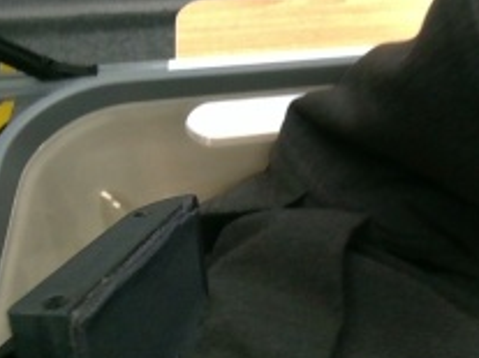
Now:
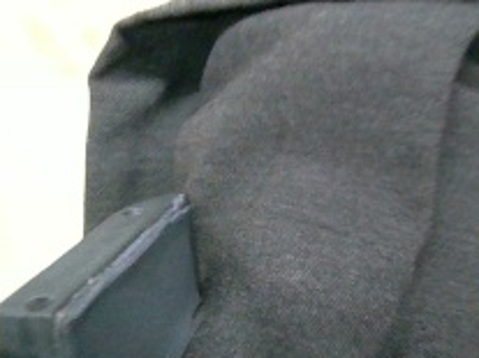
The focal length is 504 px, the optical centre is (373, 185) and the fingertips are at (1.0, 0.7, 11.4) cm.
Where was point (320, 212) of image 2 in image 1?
[287, 316]
